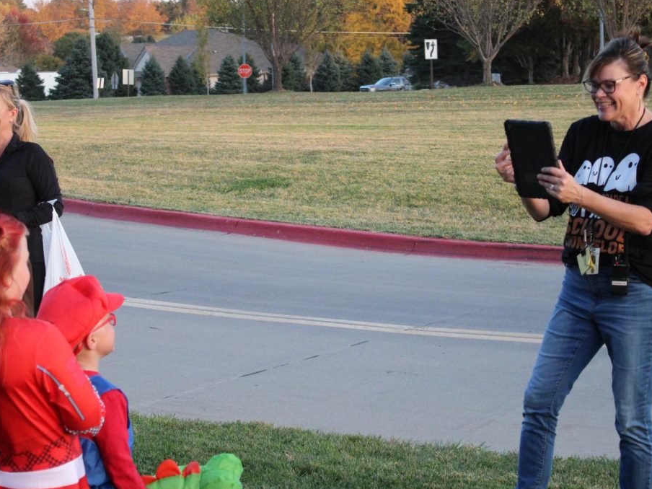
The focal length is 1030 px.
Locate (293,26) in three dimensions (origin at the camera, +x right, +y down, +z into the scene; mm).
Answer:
(-1399, -9491, 44731)

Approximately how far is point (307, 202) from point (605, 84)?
11945mm

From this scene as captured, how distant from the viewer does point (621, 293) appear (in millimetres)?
3991

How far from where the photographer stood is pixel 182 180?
18.0 m

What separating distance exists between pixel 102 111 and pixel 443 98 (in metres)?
12.1

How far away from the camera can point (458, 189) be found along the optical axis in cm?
1580

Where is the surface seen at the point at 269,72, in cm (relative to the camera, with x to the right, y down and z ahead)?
(-423, -1284, 7667)

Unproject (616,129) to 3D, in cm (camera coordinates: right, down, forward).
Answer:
(115, -46, 411)

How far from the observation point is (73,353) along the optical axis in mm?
3182

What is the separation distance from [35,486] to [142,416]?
9.72 feet

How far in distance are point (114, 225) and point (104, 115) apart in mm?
20888

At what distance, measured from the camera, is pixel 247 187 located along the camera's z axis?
17149mm

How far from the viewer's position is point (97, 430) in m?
3.10

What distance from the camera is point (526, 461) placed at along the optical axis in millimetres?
4266

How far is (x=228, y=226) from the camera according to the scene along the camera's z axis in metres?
14.1

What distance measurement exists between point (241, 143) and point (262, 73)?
58.0 m

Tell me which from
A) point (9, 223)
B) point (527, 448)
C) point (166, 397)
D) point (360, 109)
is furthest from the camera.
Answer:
point (360, 109)

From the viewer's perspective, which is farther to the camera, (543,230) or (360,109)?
(360,109)

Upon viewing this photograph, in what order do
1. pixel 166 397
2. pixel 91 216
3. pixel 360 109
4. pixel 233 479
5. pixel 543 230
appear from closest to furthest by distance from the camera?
pixel 233 479
pixel 166 397
pixel 543 230
pixel 91 216
pixel 360 109

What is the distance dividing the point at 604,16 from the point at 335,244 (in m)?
19.0

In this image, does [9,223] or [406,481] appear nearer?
[9,223]

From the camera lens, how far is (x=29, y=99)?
202 feet

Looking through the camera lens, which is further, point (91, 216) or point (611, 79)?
point (91, 216)
